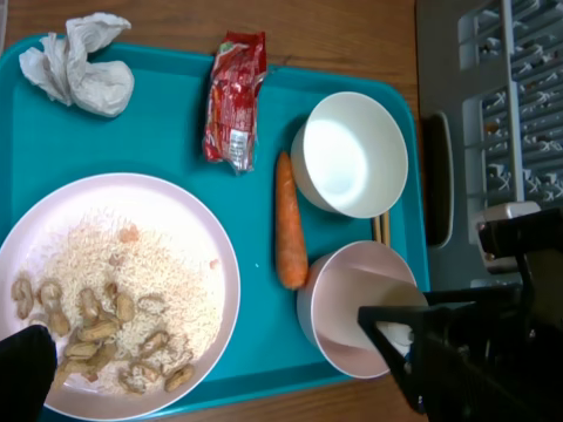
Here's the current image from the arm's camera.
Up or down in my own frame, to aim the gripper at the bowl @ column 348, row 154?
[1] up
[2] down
[2]
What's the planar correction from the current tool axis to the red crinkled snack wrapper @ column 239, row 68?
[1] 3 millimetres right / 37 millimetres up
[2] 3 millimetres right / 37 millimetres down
[1]
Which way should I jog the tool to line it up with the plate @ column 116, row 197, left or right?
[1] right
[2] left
[2]
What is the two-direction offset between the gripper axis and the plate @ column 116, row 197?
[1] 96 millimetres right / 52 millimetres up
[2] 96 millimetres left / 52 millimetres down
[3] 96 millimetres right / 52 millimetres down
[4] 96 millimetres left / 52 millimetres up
[2]
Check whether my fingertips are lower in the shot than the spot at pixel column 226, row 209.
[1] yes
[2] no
[1]
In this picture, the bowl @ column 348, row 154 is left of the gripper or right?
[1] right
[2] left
[1]
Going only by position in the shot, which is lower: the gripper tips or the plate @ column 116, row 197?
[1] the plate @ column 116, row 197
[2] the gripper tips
[2]
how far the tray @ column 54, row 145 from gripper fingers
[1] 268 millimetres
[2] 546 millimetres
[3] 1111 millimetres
[1]
